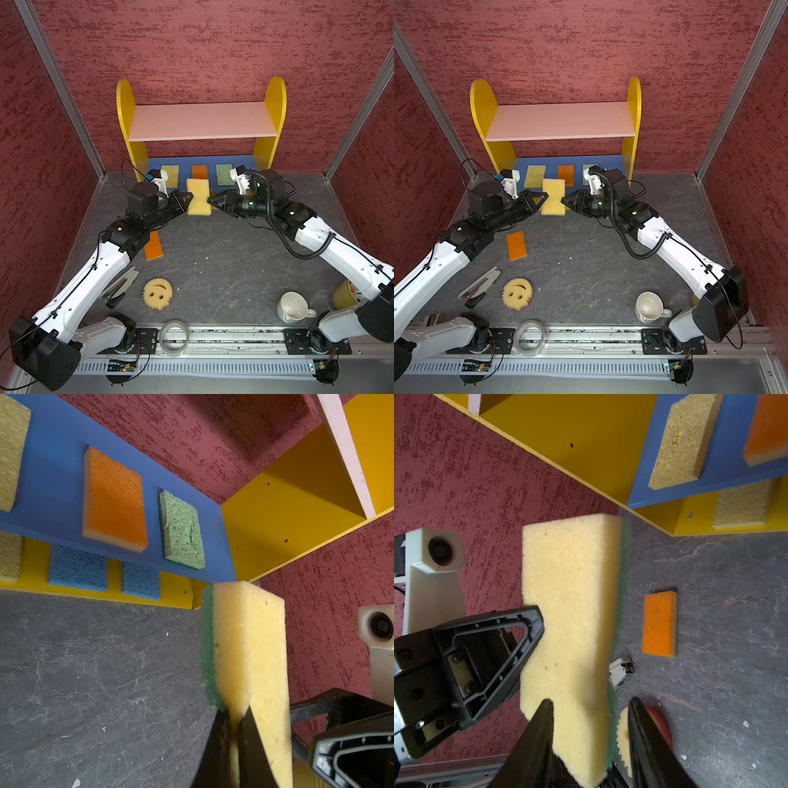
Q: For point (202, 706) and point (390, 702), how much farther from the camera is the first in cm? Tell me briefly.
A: Estimated 33.1 cm.
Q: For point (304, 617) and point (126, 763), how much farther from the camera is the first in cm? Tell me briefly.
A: Estimated 40.4 cm.
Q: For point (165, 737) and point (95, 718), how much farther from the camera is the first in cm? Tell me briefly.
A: Estimated 5.4 cm.
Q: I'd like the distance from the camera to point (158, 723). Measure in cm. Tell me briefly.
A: Maybe 40.7 cm.
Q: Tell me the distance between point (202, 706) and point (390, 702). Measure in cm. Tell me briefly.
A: ~38.6 cm
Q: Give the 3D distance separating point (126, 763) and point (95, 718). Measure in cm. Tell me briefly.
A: Estimated: 8.0 cm.
